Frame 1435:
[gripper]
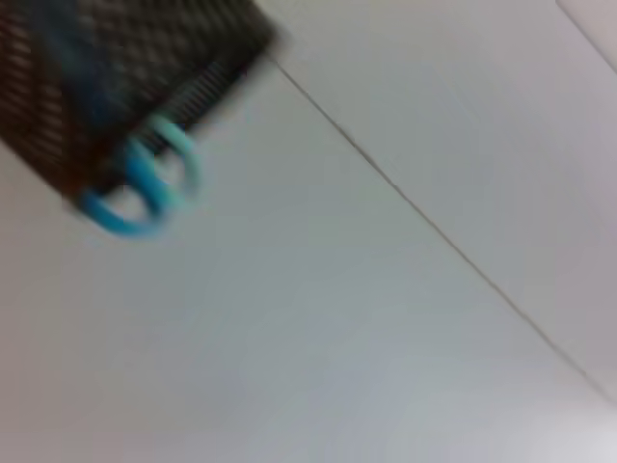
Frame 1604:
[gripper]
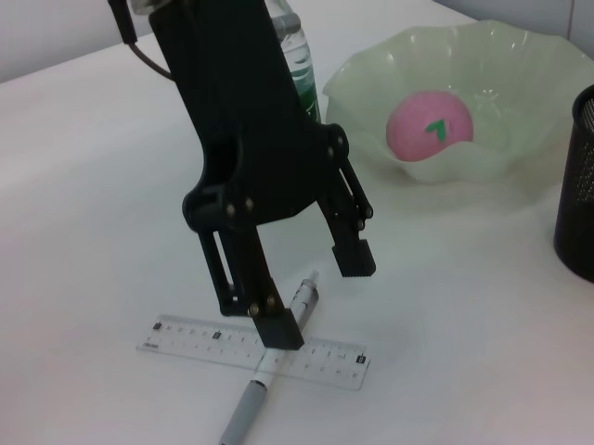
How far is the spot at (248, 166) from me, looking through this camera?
0.224 m
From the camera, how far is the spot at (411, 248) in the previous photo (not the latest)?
0.472 m
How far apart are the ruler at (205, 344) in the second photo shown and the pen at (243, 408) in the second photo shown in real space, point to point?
0.062 m
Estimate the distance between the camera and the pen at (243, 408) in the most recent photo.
0.319 m
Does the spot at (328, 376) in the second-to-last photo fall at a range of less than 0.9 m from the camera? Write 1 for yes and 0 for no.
1
